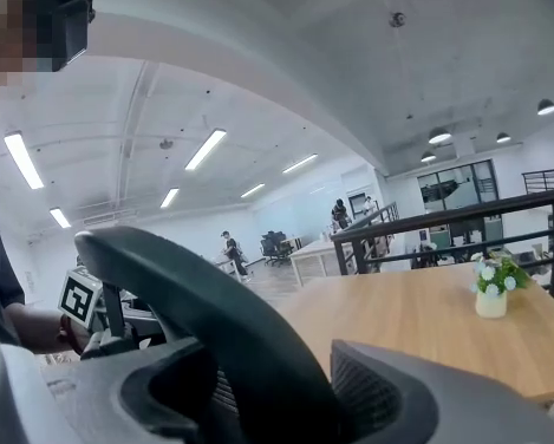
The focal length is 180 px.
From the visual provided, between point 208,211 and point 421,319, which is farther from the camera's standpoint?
point 208,211

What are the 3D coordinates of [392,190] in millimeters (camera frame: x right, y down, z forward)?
(4842, -1440, 6851)

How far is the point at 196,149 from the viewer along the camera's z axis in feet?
13.636

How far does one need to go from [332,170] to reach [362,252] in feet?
16.765

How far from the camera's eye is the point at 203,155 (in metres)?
3.051

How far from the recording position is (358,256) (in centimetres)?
123.8

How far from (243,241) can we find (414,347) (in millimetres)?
6006

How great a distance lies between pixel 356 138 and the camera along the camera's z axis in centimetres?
256.2

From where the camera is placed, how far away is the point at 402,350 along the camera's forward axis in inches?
14.41

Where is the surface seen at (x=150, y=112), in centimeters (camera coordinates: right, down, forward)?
(-210.8, -194.3, 250.0)

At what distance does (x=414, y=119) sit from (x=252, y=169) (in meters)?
5.281

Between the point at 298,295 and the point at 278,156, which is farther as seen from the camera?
the point at 278,156

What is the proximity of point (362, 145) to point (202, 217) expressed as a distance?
16.957 feet

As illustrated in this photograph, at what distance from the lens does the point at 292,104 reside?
4.804 feet

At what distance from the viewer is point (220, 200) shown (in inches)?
252.77

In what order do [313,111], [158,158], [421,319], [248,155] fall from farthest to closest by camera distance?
1. [248,155]
2. [158,158]
3. [313,111]
4. [421,319]

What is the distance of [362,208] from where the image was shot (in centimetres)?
563.3

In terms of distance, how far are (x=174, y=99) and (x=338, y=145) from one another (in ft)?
15.533

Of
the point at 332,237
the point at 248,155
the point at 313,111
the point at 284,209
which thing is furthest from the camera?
the point at 284,209

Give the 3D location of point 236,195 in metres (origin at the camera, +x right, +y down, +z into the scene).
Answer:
(-1.490, -1.011, 6.627)

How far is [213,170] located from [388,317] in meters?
5.859

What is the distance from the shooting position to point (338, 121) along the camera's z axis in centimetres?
194.0

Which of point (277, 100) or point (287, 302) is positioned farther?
point (277, 100)
